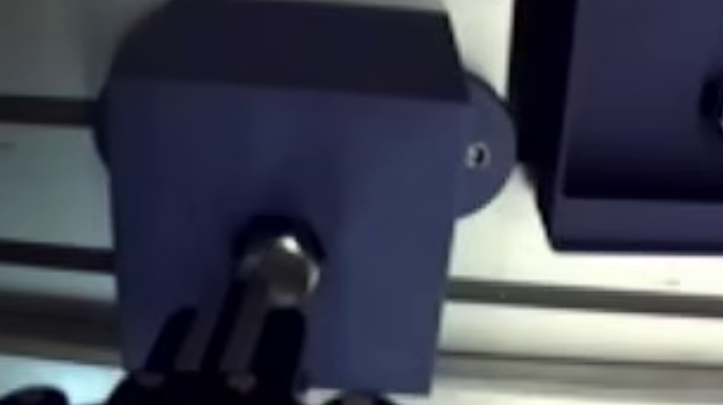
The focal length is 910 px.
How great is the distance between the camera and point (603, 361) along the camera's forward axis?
0.961 feet

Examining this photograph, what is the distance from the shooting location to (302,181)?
7.41 inches

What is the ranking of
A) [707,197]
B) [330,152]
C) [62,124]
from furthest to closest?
[62,124], [707,197], [330,152]

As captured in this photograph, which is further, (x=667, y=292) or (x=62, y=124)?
(x=667, y=292)

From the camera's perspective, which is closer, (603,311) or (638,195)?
(638,195)

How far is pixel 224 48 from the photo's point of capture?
19.9cm

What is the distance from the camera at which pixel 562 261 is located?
27.5cm

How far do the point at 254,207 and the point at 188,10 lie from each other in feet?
0.21

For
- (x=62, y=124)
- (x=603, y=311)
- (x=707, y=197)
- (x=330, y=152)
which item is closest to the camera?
(x=330, y=152)

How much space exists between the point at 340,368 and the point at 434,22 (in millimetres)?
90

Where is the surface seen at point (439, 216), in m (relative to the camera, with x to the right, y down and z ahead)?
(0.016, 0.003, 0.191)

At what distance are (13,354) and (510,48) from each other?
18.4cm

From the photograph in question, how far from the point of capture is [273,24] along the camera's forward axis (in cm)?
21.8

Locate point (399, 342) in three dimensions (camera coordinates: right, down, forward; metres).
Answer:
(0.009, 0.032, 0.205)

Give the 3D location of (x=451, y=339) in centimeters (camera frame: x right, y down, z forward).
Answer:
(2.9, 4.4, 29.0)

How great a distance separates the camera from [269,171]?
0.19 m

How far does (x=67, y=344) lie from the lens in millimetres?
285

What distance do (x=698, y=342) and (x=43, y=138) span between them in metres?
0.22

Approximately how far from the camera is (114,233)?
19.4 cm

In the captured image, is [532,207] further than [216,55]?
Yes

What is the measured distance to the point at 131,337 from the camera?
0.21 meters

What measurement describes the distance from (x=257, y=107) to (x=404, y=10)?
72 millimetres
